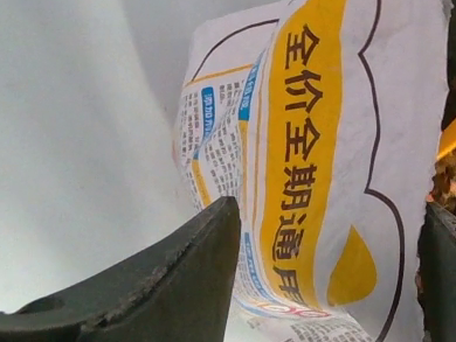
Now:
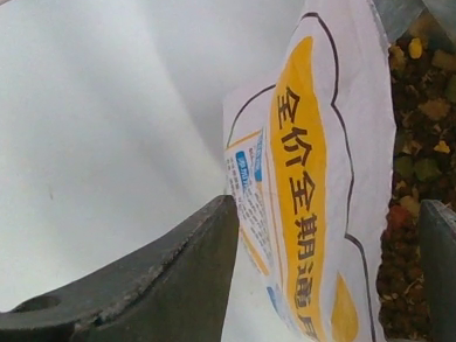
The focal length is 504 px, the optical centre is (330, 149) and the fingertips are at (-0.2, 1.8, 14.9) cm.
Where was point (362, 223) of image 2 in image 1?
[393, 181]
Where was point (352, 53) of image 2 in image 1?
[401, 5]
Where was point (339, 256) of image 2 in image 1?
[354, 210]
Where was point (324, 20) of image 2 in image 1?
out of view
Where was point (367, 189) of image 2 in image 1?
[402, 148]
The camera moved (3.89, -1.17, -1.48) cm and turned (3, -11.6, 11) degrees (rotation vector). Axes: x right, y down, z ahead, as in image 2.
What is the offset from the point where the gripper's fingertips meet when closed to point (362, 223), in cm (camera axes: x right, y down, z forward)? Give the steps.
In image 1: (393, 181)
Lens distortion: small
Without the rotation = (393, 181) rotated by (-3, 11.6, -11) degrees = (509, 186)
Disparity in x = 509 - 362 = 147 px
Pixels from centre = 509 - 330 = 179 px
Depth = (focal length × move right - pixels from centre × move ahead) / disparity = (504 × 3.89 - 179 × (-1.48)) / 147 = (1960.56 - (-264.92)) / 147 = 2225.48 / 147 = 15.1 cm
Right of the camera = (x - centre x) × depth / focal length = (362 - 330) × 15.1 / 504 = 1.0 cm
Down from the camera = (y - centre y) × depth / focal length = (223 - 149) × 15.1 / 504 = 2.2 cm
Offset = (right, down, depth) - fingertips = (1.0, 2.2, 15.1) - (-0.2, 1.8, 14.9) = (1.2, 0.4, 0.2) cm
Between the fingers? yes
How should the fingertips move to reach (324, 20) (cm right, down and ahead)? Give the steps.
In image 1: out of view, so can't triangulate
Estimated depth ≈ 17.1 cm
Right of the camera = (x - centre x) × depth / focal length = (324 - 330) × 17.1 / 504 = -0.2 cm
Down from the camera = (y - centre y) × depth / focal length = (20 - 149) × 17.1 / 504 = -4.4 cm
Offset = (right, down, depth) - fingertips = (-0.2, -4.4, 17.1) - (-0.2, 1.8, 14.9) = (0.0, -6.2, 2.2) cm
Between the fingers? no
